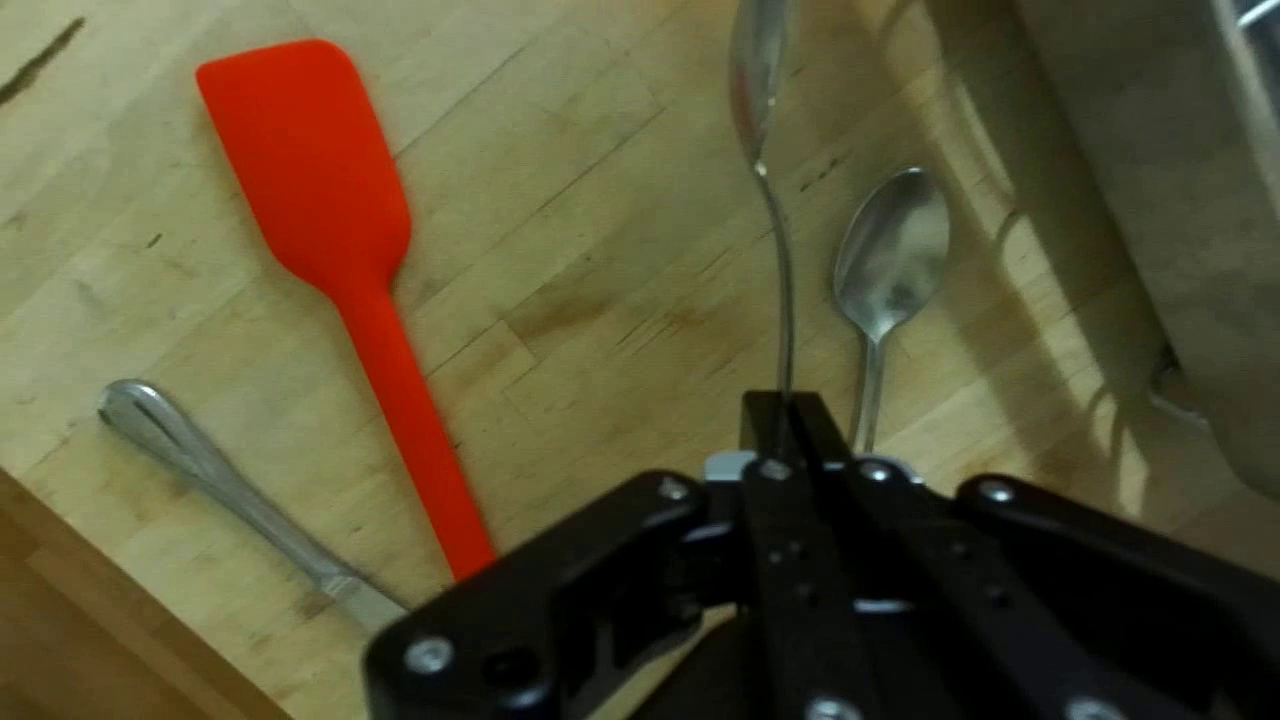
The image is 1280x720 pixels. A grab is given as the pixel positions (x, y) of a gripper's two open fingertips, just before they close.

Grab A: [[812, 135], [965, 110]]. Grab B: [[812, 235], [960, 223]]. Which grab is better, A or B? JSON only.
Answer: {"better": "B", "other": "misses"}

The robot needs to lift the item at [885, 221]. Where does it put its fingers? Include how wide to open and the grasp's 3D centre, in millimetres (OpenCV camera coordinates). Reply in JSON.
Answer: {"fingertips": [[810, 263], [955, 272]], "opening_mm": 57, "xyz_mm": [92, -37, 283]}

